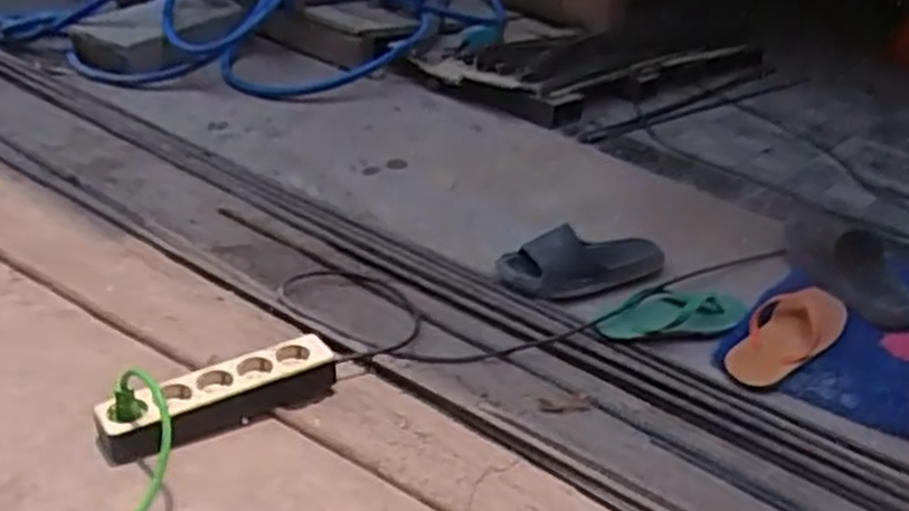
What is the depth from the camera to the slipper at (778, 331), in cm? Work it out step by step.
Opposite edges: (727, 375), (836, 297)
True size across the line of sight ≈ 18.7 cm
Apparent size = √((836 - 727)² + (375 - 297)²) = 134 px
Focal length ≈ 860 px
Distance = focal length · true size / apparent size = 860 · 18.7 / 134 = 120.0 cm
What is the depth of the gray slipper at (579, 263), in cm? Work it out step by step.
Opposite edges: (497, 279), (656, 244)
True size across the line of sight ≈ 24.4 cm
Apparent size = √((656 - 497)² + (279 - 244)²) = 163 px
Distance = focal length · true size / apparent size = 860 · 24.4 / 163 = 128.7 cm
